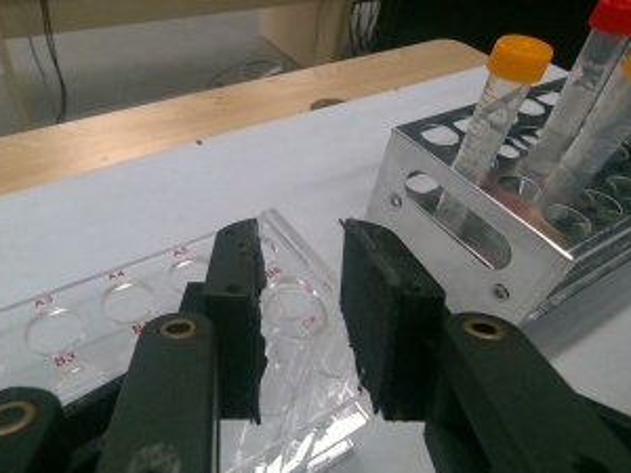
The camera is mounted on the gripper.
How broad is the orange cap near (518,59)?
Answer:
20 mm
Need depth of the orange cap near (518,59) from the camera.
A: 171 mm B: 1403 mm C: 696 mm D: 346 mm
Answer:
A
